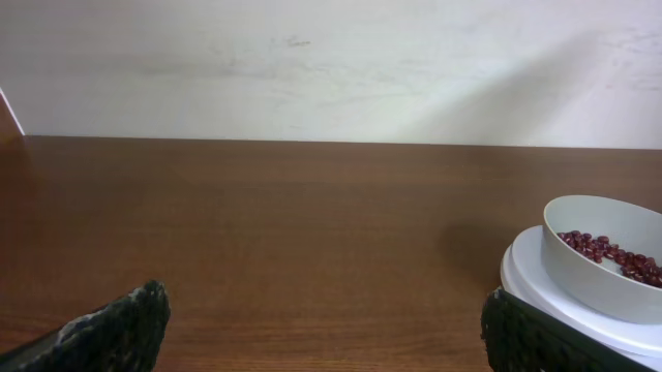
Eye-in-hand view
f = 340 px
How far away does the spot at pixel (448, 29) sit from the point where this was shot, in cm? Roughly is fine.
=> 54 cm
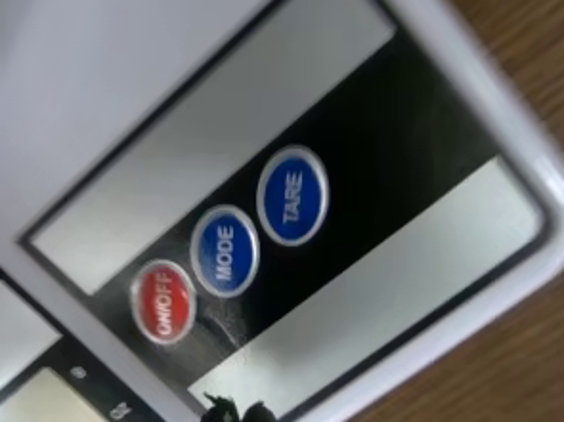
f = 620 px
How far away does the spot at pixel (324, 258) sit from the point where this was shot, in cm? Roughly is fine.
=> 10 cm
